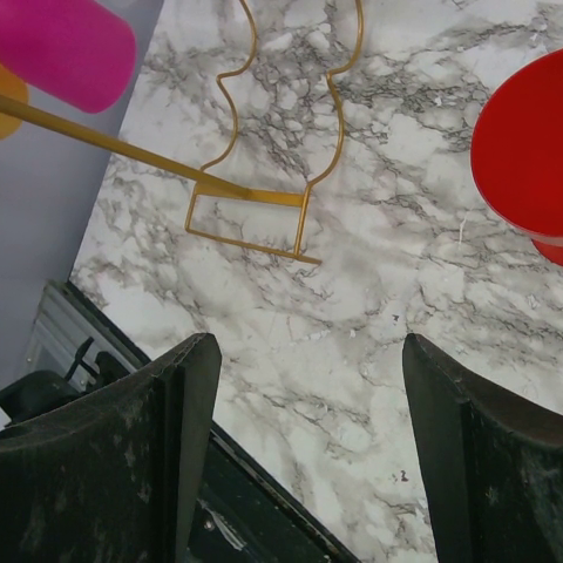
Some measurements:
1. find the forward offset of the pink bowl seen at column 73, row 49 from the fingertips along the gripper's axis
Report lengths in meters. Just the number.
0.262
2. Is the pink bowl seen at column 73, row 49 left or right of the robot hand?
left
